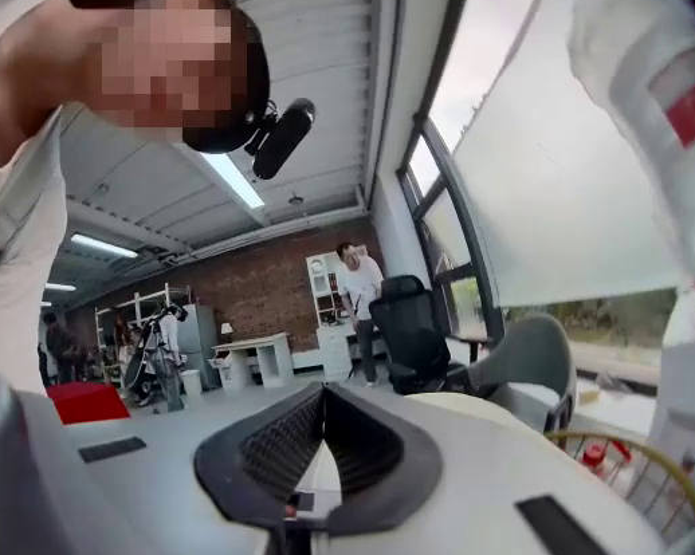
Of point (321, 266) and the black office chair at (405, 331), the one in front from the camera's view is the black office chair at (405, 331).
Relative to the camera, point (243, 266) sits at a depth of 11 feet.
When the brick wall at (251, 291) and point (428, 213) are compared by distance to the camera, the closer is point (428, 213).
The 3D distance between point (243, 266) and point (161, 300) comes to 7 feet.
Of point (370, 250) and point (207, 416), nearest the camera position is point (207, 416).
